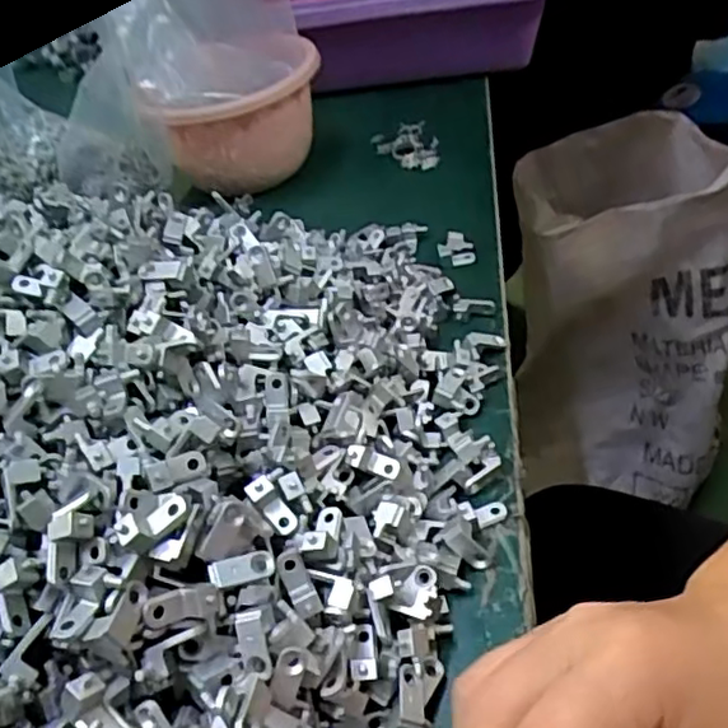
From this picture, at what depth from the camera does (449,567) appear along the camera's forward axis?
31.8 centimetres

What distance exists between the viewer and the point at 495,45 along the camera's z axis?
2.080ft

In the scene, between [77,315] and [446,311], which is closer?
[77,315]

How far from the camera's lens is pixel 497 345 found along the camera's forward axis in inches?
16.69

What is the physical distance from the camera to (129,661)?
0.25 metres

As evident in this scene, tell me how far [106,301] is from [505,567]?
0.21m

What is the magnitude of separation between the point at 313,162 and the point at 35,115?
0.26m

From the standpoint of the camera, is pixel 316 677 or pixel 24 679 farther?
pixel 316 677

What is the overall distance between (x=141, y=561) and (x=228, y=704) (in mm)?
56

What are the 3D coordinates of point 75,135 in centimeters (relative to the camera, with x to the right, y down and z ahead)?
(-24.5, -19.4, 64.3)

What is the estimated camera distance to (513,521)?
13.48 inches

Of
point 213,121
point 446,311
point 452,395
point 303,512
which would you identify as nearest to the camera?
point 303,512

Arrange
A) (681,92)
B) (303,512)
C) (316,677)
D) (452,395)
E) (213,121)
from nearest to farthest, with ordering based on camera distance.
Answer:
(316,677), (303,512), (452,395), (213,121), (681,92)

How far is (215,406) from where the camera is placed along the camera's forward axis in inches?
12.14

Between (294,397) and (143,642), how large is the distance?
0.402 ft

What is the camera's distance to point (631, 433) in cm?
106.5

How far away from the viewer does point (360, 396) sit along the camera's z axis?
363mm

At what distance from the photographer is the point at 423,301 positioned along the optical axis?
0.45m

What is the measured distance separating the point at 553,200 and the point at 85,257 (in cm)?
82.2

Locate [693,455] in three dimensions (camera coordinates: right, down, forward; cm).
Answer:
(44.8, 12.4, 103.3)

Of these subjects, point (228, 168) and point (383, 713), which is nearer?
point (383, 713)

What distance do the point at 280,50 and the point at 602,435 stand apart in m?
0.71

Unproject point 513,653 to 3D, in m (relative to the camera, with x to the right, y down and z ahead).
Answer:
(0.048, 0.092, 0.242)
